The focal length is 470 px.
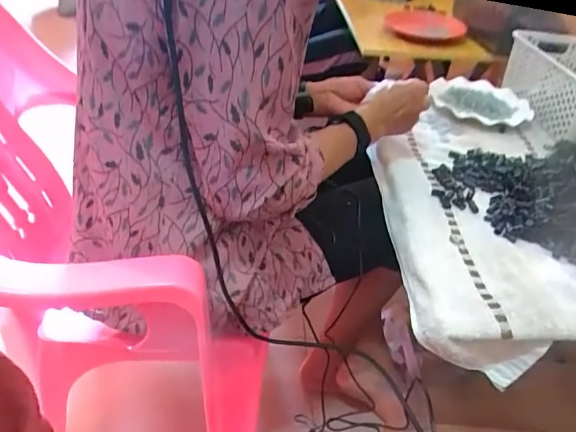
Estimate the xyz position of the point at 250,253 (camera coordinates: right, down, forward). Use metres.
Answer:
(-0.046, 0.046, 0.581)

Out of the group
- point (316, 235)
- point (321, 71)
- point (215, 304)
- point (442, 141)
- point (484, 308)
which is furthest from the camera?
point (321, 71)

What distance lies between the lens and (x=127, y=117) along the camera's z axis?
47.4 centimetres

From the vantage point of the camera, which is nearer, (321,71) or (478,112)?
(478,112)

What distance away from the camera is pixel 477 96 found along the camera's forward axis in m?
0.886

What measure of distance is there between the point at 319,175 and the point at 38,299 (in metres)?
0.324

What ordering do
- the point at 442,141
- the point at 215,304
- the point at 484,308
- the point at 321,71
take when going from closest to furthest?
the point at 484,308 → the point at 215,304 → the point at 442,141 → the point at 321,71

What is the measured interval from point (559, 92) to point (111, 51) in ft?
2.346

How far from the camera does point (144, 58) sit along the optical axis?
446mm

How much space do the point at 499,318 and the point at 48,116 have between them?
0.726 m

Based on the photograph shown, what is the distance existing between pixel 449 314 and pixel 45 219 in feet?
2.092

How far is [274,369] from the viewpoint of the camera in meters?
1.152

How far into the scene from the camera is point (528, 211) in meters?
0.603

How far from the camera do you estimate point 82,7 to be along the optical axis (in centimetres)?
45.0

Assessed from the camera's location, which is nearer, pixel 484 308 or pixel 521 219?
pixel 484 308

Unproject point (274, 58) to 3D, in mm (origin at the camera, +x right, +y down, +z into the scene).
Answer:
(-12, -142, 422)

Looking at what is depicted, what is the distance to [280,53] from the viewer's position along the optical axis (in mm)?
411

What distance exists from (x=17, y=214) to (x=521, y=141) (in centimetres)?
82.6

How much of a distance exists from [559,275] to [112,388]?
31.04 inches

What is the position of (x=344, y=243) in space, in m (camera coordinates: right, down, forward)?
(0.081, 0.040, 0.670)

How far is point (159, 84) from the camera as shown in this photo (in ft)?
1.477

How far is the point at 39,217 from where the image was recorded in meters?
0.759

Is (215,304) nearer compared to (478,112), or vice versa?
(215,304)
